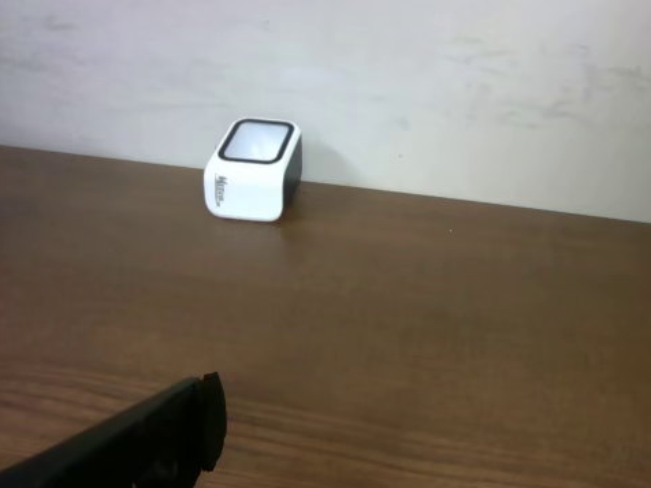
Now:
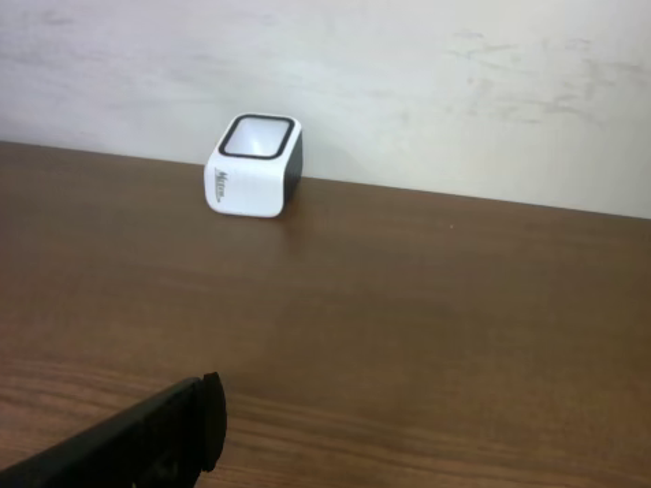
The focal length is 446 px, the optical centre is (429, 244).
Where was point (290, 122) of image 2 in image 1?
[289, 126]
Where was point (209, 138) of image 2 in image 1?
[209, 142]
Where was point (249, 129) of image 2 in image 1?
[248, 133]
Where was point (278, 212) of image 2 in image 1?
[277, 216]
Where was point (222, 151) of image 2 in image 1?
[221, 155]
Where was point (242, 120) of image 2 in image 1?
[242, 125]
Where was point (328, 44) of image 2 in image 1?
[328, 49]
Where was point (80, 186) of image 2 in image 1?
[79, 190]
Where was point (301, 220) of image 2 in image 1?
[301, 224]
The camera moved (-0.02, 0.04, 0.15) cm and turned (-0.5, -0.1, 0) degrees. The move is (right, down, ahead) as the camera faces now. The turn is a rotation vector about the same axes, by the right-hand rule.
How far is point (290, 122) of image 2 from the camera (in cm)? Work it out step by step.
In image 1: (289, 126)
Lens distortion: small
Without the rotation = (289, 126) rotated by (0.5, 0.1, 0) degrees = (290, 122)
Parallax in x = 290 - 290 = 0 px, too small to triangulate
Depth ≈ 55.5 cm
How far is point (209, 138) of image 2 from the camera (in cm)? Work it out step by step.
In image 1: (209, 142)
Lens distortion: small
Without the rotation = (209, 142) rotated by (0.5, 0.1, 0) degrees = (210, 138)
Parallax in x = 210 - 209 = 1 px, too small to triangulate
Depth ≈ 62.5 cm
